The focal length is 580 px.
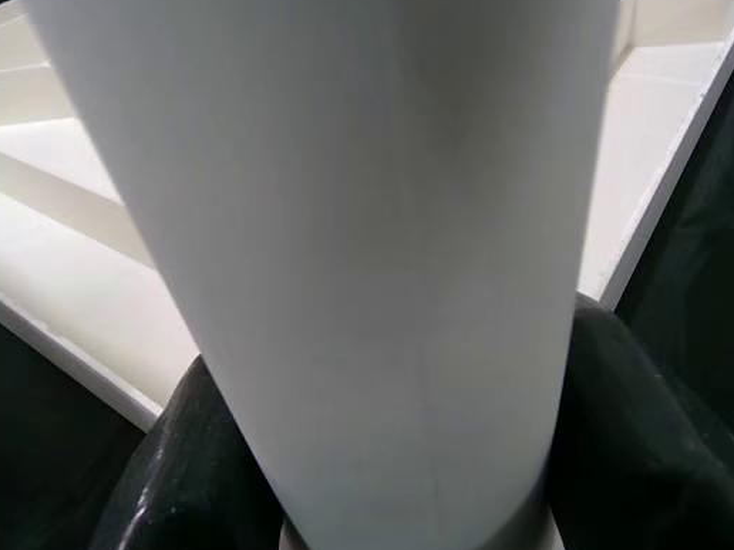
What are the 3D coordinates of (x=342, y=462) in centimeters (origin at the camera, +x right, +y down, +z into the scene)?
(-0.2, 1.8, 5.6)

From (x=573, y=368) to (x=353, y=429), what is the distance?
0.03 meters

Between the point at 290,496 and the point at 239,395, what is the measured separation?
13mm

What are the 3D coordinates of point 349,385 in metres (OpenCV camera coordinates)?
(-0.002, 0.010, 0.052)

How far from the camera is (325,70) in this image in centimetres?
4.7

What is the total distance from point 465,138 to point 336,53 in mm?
13

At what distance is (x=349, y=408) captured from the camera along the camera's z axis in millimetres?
53

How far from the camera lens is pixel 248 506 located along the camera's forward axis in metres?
0.06

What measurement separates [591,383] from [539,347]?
0.035 ft

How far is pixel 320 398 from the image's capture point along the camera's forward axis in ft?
0.17

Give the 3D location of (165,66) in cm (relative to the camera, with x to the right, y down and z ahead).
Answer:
(-1.7, -1.8, 4.8)

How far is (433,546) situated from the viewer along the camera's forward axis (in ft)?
0.20

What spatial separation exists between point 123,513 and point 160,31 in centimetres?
4.4

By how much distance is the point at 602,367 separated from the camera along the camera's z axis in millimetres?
62

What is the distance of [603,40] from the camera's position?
5.2cm

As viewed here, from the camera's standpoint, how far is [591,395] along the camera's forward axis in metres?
0.06

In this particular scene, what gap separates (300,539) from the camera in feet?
0.21
